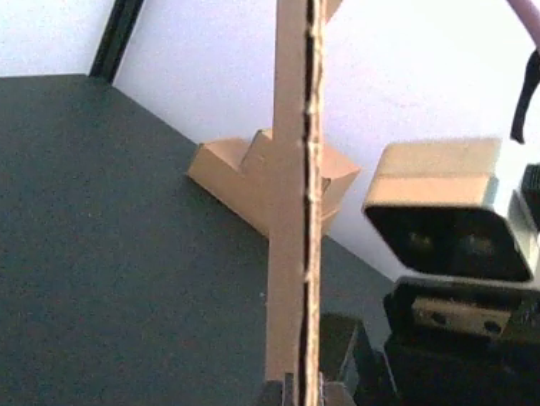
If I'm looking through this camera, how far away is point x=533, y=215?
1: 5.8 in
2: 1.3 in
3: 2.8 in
1: 5.8 in
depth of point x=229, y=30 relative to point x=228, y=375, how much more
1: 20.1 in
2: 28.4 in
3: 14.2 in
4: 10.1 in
3: 14.2 in
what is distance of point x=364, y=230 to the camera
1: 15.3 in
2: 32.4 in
2: 32.4 in
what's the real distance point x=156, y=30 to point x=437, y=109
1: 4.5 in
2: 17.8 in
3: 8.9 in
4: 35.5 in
2: 17.8 in
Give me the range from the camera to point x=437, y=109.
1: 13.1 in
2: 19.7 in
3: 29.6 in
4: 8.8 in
3: 29.6 in
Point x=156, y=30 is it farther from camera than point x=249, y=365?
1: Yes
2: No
1: Yes
